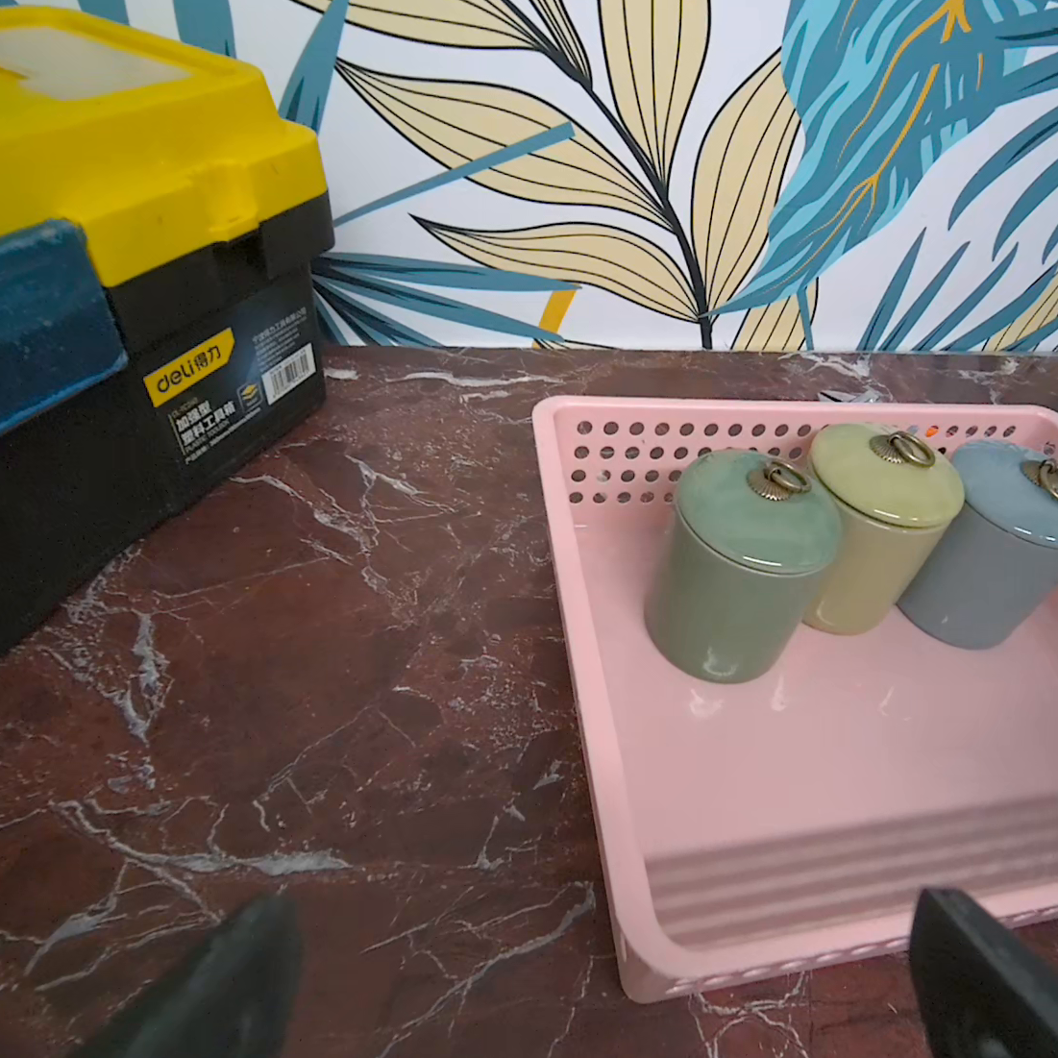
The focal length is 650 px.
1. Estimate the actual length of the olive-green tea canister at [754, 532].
10.9 cm.
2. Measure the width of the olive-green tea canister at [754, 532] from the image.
7.0 cm.
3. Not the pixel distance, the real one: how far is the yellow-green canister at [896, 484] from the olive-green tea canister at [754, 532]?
8.7 cm.
